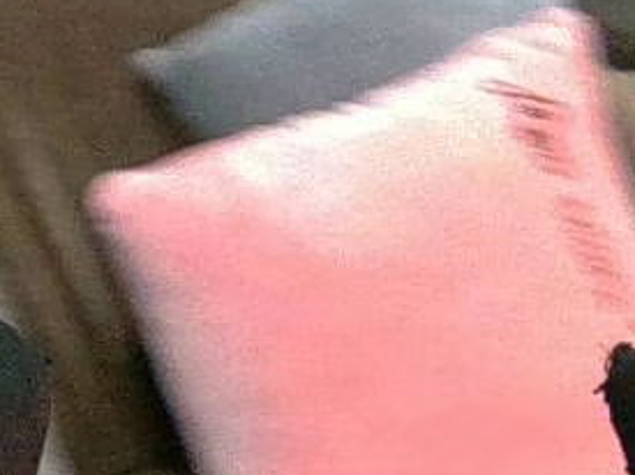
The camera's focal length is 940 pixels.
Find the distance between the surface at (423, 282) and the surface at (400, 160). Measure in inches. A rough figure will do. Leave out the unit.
3
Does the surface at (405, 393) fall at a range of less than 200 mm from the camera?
no
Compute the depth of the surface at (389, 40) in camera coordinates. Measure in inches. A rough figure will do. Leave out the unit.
23
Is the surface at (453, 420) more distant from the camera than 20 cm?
yes
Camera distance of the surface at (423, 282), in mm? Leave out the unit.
456
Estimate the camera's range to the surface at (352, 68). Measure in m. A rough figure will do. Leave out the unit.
0.59
